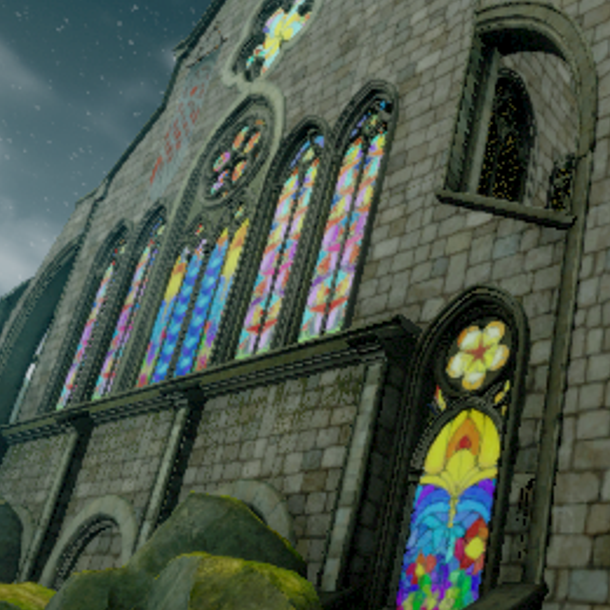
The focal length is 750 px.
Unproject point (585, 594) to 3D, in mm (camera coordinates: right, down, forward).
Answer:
(3271, 3376, 7984)

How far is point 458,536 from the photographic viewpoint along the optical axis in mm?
12854

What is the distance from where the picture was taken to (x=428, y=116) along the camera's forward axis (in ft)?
52.6

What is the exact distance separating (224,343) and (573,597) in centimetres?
1107

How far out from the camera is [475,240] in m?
13.0

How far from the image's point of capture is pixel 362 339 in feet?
40.5

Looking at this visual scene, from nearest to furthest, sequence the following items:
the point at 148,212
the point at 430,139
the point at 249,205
the point at 430,139, the point at 249,205, the point at 148,212

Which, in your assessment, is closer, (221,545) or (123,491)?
(221,545)

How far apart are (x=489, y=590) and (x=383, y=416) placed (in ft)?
11.9

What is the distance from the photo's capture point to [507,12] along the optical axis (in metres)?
15.4

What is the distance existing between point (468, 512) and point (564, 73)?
11608mm

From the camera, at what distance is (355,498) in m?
11.1

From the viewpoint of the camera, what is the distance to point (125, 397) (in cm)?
1912

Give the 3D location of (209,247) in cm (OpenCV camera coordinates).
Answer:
(-224, -130, 2107)

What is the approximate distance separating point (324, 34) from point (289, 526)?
14.1m

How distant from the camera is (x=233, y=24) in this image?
2740 cm

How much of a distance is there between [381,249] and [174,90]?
15960 millimetres

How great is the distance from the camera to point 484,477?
1355cm

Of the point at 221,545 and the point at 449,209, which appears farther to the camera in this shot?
the point at 449,209

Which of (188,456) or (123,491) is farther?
(123,491)

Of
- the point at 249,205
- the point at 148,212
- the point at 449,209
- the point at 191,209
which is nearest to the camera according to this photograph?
the point at 449,209

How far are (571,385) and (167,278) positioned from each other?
14.5 meters

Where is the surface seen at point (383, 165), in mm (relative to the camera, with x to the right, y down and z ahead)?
(1728, -2738, 16207)
